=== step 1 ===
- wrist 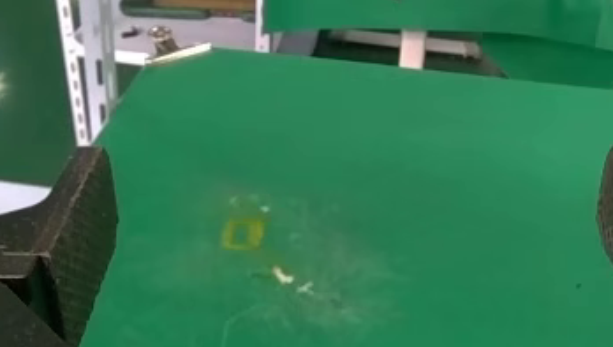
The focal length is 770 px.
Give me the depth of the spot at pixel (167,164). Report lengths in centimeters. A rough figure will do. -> About 67 centimeters.
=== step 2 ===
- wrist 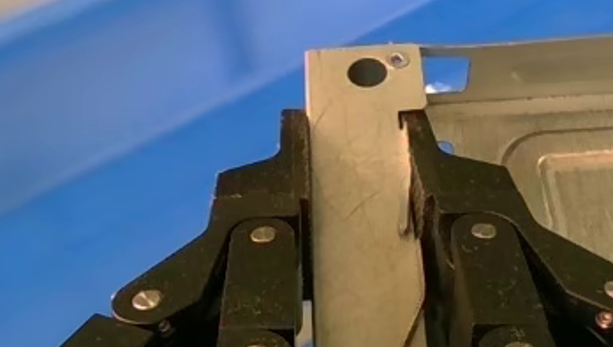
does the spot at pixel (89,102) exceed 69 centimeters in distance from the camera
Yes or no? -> No.
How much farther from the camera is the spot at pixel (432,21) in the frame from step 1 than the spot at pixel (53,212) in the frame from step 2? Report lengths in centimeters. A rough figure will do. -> 104 centimeters.
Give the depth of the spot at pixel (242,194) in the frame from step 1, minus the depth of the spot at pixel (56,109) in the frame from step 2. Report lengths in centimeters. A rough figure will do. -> 26 centimeters.
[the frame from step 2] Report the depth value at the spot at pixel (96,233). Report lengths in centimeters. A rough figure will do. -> About 39 centimeters.
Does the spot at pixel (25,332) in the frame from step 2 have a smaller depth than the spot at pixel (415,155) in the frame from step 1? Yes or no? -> Yes.
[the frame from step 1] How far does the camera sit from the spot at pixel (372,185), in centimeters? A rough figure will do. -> About 67 centimeters.
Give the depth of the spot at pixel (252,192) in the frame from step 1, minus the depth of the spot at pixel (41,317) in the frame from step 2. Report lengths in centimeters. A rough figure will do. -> 29 centimeters.
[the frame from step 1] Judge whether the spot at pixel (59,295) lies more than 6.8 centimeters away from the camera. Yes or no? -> Yes.
